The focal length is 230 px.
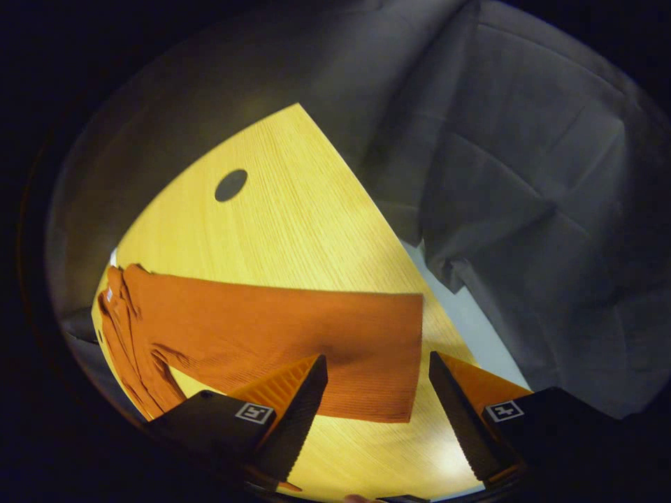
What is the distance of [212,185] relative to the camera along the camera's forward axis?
30.1 centimetres

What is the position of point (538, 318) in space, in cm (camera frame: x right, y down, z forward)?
(60.9, 23.9, 44.9)

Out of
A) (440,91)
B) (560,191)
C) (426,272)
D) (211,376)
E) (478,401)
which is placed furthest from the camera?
(426,272)

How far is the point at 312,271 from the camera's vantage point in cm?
20.4

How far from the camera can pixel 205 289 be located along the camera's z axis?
0.765ft

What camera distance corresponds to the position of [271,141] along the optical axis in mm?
299

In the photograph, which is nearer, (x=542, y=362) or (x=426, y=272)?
(x=542, y=362)

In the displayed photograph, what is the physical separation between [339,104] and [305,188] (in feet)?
0.90

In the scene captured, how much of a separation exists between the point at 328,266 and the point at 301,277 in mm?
28

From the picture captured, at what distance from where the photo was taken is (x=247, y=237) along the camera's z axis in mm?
240

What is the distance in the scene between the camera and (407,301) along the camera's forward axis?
171 mm

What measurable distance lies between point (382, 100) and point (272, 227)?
380 millimetres

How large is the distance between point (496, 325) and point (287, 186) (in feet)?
3.03

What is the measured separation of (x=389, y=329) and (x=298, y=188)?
0.620ft

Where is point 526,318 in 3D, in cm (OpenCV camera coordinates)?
(60.8, 25.1, 50.3)

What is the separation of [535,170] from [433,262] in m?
0.64

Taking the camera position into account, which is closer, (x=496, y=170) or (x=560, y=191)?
(x=560, y=191)

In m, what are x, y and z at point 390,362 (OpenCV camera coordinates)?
(0.040, 0.102, 0.156)

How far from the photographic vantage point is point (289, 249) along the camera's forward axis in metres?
0.22

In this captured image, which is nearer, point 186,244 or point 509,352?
point 186,244

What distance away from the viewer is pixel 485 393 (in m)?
0.07

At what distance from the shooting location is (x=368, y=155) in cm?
53.9

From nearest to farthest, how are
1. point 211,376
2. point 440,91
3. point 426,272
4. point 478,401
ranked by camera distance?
1. point 478,401
2. point 211,376
3. point 440,91
4. point 426,272
